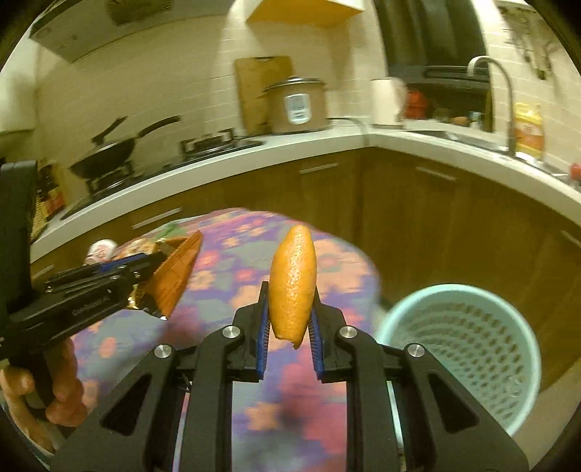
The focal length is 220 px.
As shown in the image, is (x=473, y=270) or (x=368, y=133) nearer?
(x=473, y=270)

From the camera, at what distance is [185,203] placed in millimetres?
541

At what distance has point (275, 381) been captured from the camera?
0.169 meters

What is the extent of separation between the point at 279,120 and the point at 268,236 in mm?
665

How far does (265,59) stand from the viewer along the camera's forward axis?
90.2 centimetres

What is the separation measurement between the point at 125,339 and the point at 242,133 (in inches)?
42.50

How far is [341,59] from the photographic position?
3.271 feet

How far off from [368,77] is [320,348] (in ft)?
4.646

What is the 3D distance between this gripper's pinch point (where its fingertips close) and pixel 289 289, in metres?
0.037

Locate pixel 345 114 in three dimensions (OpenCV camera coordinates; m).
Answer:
(0.342, -0.756, 1.209)

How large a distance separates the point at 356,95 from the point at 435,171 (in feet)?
2.647

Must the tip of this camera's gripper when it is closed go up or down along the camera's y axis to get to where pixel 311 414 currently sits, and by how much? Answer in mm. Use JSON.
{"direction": "down", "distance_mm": 107}

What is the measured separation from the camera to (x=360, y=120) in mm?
1075

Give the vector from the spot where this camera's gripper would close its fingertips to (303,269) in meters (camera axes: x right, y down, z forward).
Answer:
(0.005, -0.021, -0.029)

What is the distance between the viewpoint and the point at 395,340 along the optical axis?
0.283m

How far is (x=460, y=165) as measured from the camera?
1.481 feet

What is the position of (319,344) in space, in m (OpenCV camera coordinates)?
(0.011, 0.039, 0.074)

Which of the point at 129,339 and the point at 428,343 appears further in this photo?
the point at 428,343

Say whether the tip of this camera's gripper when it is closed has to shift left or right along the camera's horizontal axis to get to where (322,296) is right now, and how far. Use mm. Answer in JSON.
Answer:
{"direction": "right", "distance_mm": 37}

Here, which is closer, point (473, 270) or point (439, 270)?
point (473, 270)

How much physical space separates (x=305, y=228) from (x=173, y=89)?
1145 millimetres

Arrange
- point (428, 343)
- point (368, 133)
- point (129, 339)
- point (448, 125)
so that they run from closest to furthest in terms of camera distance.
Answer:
point (129, 339), point (428, 343), point (368, 133), point (448, 125)

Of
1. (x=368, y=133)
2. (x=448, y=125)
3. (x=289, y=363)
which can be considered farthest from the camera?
(x=448, y=125)

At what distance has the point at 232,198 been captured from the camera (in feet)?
1.971

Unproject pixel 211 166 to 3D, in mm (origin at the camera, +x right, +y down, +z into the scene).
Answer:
(-200, -178, 528)

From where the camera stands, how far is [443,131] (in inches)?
32.41

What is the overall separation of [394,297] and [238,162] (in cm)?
85.3
